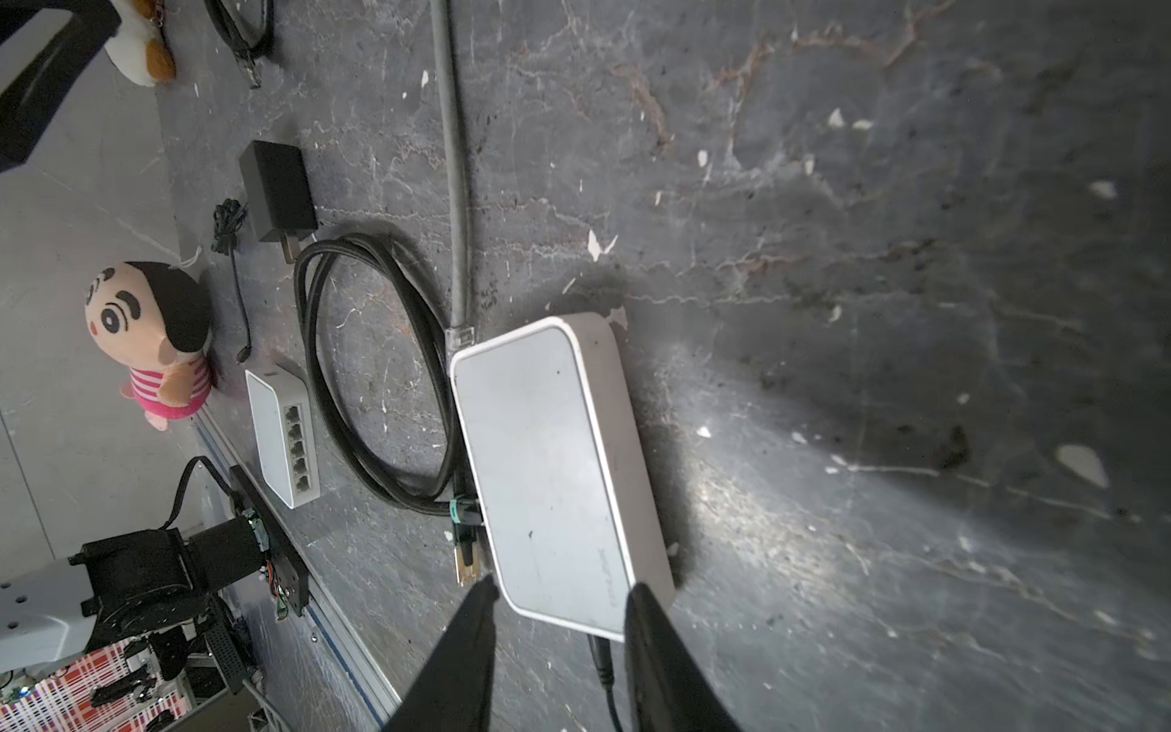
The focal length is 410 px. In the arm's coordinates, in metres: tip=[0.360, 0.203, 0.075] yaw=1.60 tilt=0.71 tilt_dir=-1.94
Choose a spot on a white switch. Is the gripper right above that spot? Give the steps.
White switch: at (551, 470)
Going straight down, the gripper lands at: (669, 489)
Gap right in the image: about -0.035 m
Gap up in the image: about 0.006 m
Image right, in the arm's axes = (cos(yaw), sin(yaw)) = (cos(1.60), sin(1.60)) = (-0.029, 1.000)
Image up, in the arm's axes = (-sin(yaw), cos(yaw)) = (-1.000, -0.029)
Move = gap right * image right + gap up * image up = -0.035 * (-0.029, 1.000) + 0.006 * (-1.000, -0.029) = (-0.005, -0.035) m
Target = tip + move = (0.360, 0.203) + (-0.005, -0.035) = (0.355, 0.168) m
Length of the move = sqrt((-0.005)^2 + (-0.035)^2) = 0.035 m
Lined up (within 0.02 m)? 0.035 >= 0.02, so no
